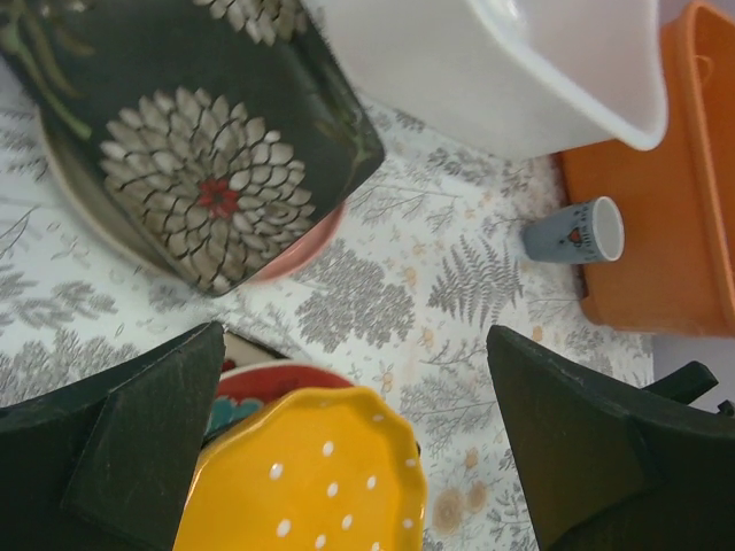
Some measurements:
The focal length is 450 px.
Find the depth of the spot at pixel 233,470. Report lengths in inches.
8.3
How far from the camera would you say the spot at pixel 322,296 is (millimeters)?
351
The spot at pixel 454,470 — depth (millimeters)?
421
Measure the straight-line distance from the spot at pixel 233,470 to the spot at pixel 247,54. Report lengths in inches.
10.4
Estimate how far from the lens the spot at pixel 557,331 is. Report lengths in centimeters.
55.3
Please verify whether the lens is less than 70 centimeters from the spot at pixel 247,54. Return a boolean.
true
